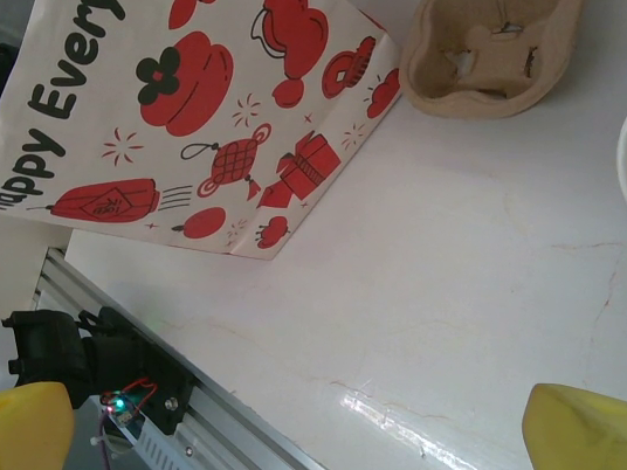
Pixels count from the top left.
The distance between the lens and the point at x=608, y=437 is 0.07 m.
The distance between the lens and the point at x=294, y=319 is 0.40 m.
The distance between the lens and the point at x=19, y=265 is 0.69 m.
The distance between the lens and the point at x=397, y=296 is 0.35 m.
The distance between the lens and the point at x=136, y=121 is 0.24 m.
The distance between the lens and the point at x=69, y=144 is 0.22 m.
